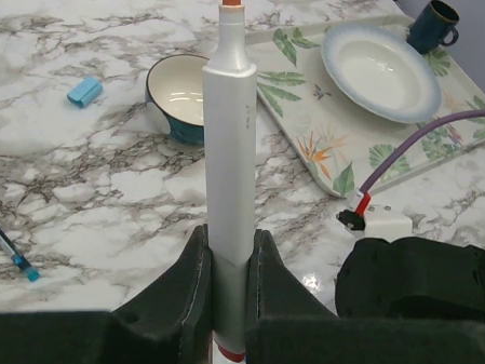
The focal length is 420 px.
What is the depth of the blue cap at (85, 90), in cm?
52.2
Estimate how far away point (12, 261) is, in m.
0.388
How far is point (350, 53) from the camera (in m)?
0.685
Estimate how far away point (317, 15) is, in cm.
76.9
